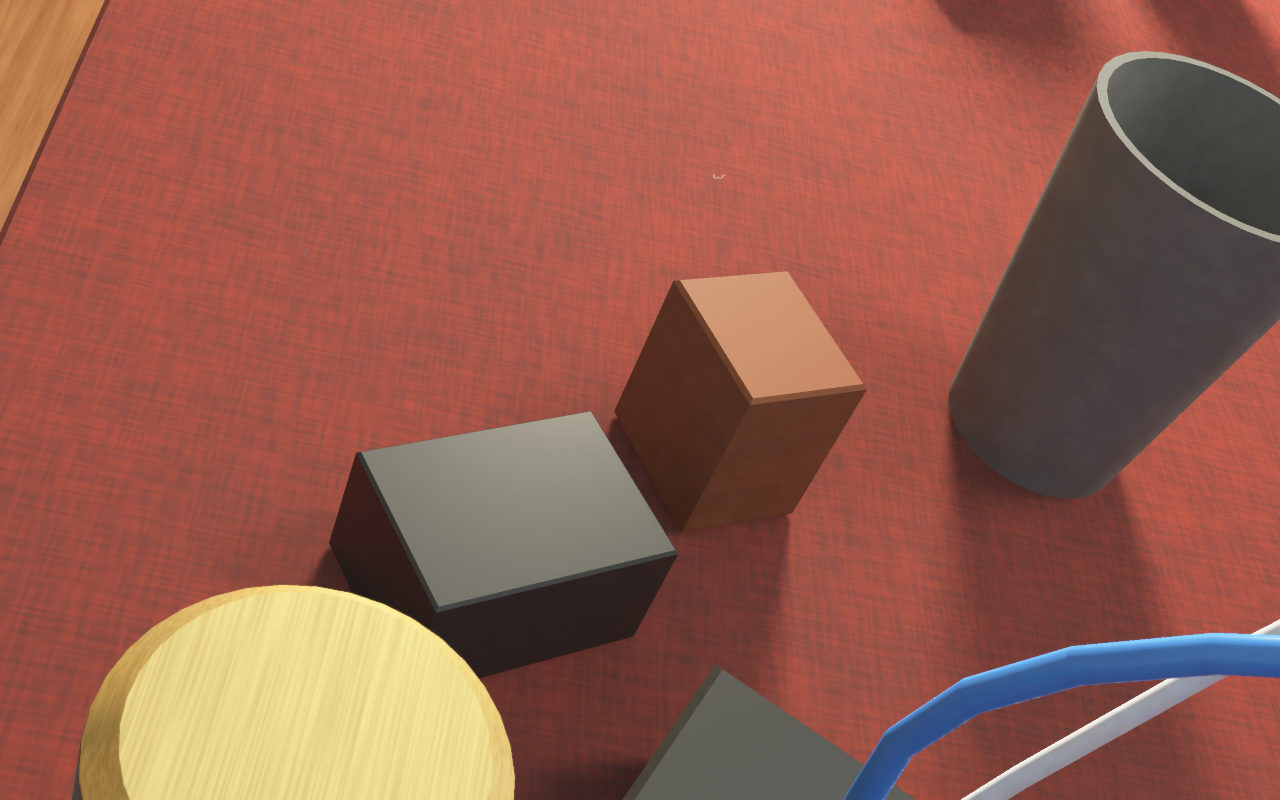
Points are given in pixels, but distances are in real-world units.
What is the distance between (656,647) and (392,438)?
0.287 feet

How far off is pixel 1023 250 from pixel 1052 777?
5.79 inches

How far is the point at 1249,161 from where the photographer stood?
0.464 m

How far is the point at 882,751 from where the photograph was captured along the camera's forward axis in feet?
0.944

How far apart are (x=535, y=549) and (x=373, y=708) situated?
0.519 feet

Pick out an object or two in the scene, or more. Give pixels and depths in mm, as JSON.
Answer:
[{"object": "box", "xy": [505, 540], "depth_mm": 358}]

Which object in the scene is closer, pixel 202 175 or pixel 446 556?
pixel 446 556

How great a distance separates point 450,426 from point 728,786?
14.1 centimetres

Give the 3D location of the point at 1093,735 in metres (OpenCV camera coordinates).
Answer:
(0.081, 0.060, 0.287)

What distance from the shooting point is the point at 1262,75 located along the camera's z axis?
0.741 metres

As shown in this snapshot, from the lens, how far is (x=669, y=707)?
1.262 ft

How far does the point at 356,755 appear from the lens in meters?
0.196

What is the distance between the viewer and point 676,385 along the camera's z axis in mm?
418

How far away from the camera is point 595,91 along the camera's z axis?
556 millimetres

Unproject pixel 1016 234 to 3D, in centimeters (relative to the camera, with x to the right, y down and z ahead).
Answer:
(13.6, -6.0, 57.9)

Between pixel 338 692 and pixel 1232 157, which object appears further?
pixel 1232 157

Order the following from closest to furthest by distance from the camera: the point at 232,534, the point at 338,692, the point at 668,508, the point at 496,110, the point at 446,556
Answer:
the point at 338,692
the point at 446,556
the point at 232,534
the point at 668,508
the point at 496,110

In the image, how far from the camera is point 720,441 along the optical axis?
403mm
